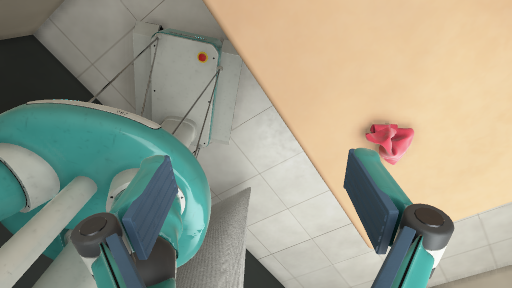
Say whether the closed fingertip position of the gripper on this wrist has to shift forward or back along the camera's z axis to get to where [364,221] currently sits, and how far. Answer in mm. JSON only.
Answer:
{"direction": "back", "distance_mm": 22}

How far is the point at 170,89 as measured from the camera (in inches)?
47.47

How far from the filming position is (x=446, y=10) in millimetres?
508

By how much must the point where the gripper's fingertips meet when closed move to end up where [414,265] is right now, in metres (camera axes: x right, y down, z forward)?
(0.047, 0.022, -0.057)

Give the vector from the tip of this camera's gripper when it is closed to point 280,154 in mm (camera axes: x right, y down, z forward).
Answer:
(151, 50, 1477)

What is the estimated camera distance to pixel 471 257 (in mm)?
1995

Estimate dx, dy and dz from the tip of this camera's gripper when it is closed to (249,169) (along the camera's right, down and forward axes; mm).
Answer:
(-44, 150, 1546)

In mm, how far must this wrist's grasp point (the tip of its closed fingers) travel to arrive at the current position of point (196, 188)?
465

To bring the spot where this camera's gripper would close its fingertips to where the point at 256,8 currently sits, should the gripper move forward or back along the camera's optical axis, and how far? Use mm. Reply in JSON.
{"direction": "forward", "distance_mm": 387}

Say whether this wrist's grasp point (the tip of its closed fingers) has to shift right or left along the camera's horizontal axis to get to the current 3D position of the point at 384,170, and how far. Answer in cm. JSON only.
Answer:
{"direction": "right", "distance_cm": 5.5}

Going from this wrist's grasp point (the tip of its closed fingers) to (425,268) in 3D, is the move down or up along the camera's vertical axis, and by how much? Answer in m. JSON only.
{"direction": "down", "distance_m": 0.024}

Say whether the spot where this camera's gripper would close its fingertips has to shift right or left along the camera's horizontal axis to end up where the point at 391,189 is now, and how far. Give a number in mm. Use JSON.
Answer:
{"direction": "right", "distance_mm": 51}

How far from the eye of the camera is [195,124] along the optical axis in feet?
4.192

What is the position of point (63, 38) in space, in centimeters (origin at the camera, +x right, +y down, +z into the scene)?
(-98.6, -54.1, 132.6)

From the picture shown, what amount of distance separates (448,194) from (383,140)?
1.061 ft

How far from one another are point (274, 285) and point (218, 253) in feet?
4.022

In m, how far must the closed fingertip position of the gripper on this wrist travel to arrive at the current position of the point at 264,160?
1.508

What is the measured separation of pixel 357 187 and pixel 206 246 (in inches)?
49.75

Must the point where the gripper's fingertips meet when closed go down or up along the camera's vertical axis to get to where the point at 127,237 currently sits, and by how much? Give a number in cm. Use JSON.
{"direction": "down", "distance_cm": 2.3}

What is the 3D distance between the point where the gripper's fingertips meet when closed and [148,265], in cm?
35.1
